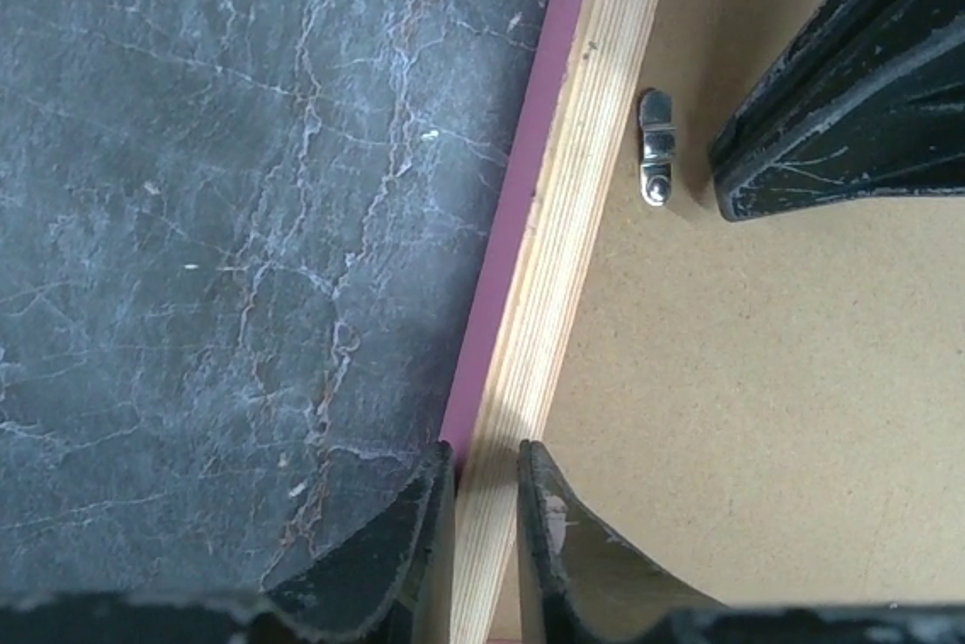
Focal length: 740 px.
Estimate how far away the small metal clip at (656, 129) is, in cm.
15.3
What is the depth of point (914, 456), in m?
0.21
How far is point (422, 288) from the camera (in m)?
0.16
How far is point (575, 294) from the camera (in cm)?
15.0
